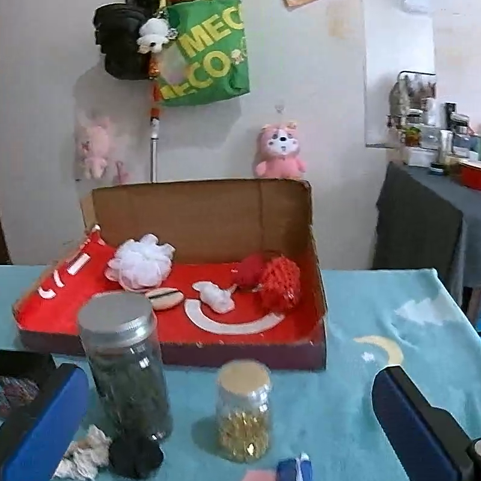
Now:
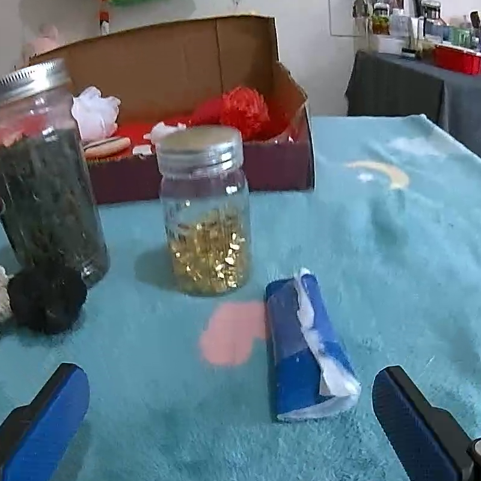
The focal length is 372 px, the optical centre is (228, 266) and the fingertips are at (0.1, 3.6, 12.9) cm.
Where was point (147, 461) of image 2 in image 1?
out of view
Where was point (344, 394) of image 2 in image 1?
out of view
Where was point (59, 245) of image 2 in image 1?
[144, 423]
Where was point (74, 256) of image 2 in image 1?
[154, 429]
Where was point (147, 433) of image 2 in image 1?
out of view
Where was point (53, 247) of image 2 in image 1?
[140, 424]
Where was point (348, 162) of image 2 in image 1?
[358, 337]
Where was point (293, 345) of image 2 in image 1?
out of view
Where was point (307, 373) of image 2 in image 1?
out of view
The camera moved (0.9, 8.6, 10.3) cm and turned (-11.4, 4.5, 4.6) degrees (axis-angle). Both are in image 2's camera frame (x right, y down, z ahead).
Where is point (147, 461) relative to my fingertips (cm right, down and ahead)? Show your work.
In image 1: out of view, so can't triangulate
Depth by eye ≈ 12.0 cm
Right of the camera ≈ -3.0 cm
Down from the camera ≈ 7.1 cm
Offset = (right, down, depth) - fingertips = (-3.0, 7.1, 12.0) - (0.1, 3.6, 12.9) = (-3.1, 3.5, -0.9) cm
Between the fingers? no
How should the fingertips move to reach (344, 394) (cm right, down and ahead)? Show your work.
In image 1: out of view, so can't triangulate
Depth by eye ≈ 11.9 cm
Right of the camera ≈ 4.0 cm
Down from the camera ≈ 4.4 cm
Offset = (right, down, depth) - fingertips = (4.0, 4.4, 11.9) - (0.1, 3.6, 12.9) = (3.9, 0.8, -1.0) cm
Between the fingers? maybe
